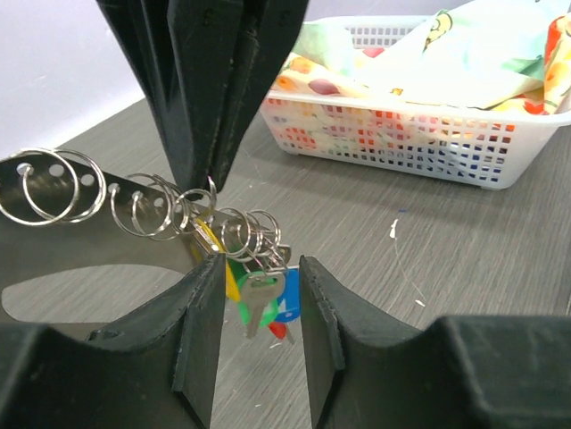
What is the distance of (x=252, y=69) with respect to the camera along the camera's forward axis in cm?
12.7

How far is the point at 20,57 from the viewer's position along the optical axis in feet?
1.876

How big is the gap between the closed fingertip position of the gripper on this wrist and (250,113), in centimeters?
5.6

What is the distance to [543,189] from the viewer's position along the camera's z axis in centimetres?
40.8

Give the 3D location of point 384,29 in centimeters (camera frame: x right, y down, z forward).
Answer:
(14.2, -26.7, 56.4)

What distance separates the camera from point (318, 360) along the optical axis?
3.58 inches

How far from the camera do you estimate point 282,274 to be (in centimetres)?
18.6

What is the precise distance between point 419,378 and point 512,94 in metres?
0.442

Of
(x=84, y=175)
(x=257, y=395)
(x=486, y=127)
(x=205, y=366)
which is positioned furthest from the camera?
(x=486, y=127)

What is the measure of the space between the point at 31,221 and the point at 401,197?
0.368 metres

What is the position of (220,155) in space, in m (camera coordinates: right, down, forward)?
(-0.024, -0.022, 0.142)

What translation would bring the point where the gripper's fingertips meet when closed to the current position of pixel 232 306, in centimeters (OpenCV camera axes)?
(-3.8, 6.3, 19.3)

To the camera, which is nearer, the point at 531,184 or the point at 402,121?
the point at 402,121

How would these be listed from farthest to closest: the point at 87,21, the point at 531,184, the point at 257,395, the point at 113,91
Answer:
the point at 113,91
the point at 87,21
the point at 531,184
the point at 257,395

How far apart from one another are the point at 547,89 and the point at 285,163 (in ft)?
0.930

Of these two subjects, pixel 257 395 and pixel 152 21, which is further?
pixel 257 395

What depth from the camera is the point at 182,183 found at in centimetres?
14.9

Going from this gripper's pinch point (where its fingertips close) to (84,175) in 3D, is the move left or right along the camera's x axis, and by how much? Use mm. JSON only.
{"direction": "left", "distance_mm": 57}

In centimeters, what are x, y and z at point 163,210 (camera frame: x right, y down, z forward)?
(-4.6, -0.2, 14.4)

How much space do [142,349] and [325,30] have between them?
0.411 m

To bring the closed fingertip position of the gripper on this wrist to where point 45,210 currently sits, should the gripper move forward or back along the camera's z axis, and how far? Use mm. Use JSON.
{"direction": "back", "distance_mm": 28}

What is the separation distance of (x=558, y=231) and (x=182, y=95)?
14.92 inches

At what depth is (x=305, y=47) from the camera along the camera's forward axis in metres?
0.412

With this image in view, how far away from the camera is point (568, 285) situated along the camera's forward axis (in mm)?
320

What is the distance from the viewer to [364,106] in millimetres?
375

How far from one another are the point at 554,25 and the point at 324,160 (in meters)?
0.262

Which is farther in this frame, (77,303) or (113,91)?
(113,91)
